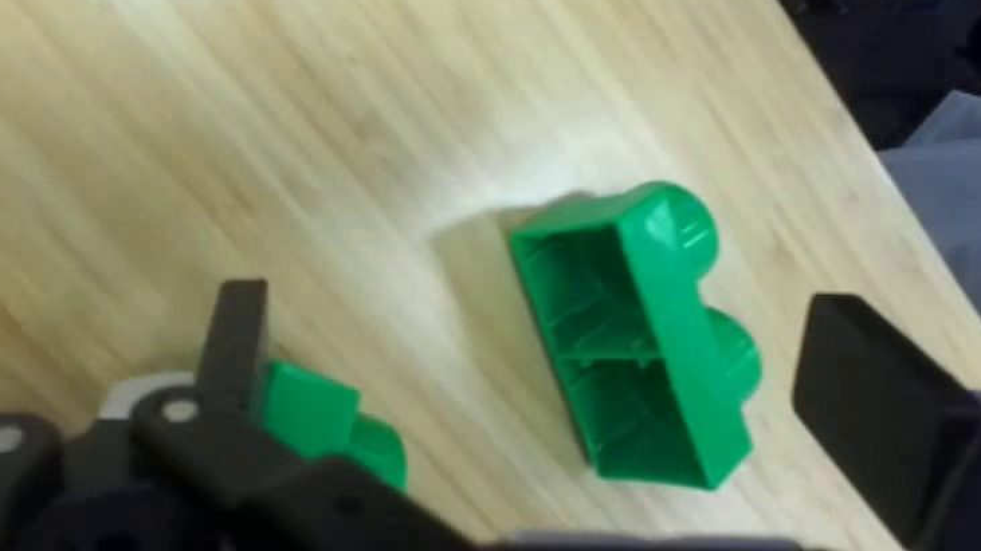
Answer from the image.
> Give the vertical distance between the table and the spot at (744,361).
approximately 2.4 cm
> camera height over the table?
approximately 17.8 cm
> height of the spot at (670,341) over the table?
approximately 3.1 cm
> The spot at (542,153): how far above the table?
approximately 0.0 cm
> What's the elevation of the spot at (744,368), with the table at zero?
approximately 2.4 cm
